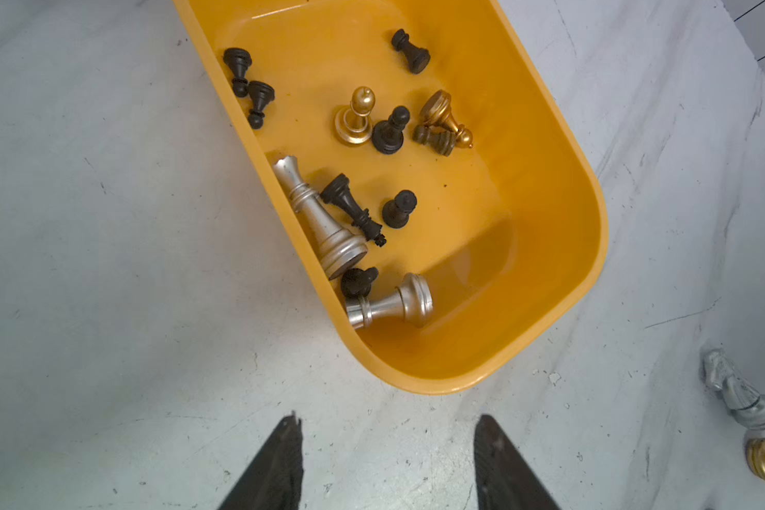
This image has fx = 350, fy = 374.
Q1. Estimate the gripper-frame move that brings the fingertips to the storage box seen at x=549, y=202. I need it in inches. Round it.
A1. To get to the storage box: 4 inches right, 0 inches up and 5 inches forward.

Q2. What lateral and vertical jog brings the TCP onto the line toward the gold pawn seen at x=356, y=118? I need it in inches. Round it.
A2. Move 0 inches left and 2 inches up.

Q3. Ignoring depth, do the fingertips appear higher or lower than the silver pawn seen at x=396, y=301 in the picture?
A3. In the picture, the fingertips appear lower than the silver pawn seen at x=396, y=301.

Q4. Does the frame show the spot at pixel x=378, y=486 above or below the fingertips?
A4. In the frame, the spot at pixel x=378, y=486 is below the fingertips.

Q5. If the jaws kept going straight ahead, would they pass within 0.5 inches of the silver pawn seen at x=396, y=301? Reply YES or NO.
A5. NO

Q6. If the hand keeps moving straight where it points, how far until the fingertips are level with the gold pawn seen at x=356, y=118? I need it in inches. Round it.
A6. 6 inches forward.

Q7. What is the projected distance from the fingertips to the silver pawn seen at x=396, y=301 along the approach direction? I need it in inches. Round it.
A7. Estimated 4 inches.

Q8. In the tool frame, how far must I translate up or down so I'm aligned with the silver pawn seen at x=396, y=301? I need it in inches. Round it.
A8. In the tool frame, the vertical correction needed to align with the silver pawn seen at x=396, y=301 is 1 inch down.

